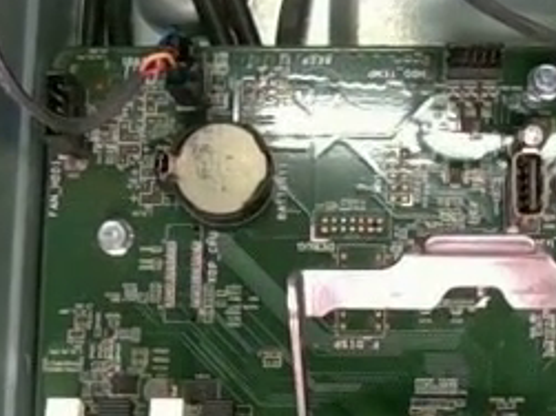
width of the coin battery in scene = 2 centimeters
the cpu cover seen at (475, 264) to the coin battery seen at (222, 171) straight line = 7 centimeters
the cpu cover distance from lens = 14 centimeters
